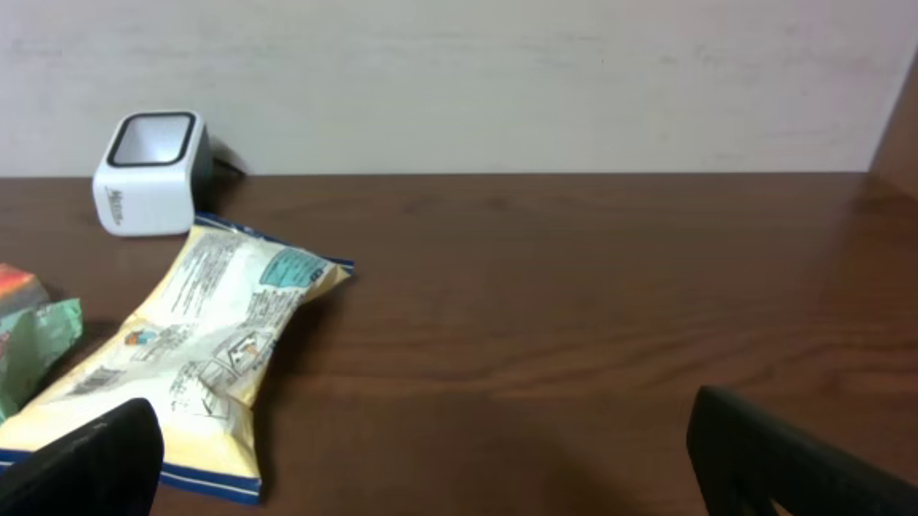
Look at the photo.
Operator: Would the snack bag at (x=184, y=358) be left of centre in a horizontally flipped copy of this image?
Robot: no
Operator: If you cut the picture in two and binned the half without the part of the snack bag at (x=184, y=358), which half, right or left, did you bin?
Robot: right
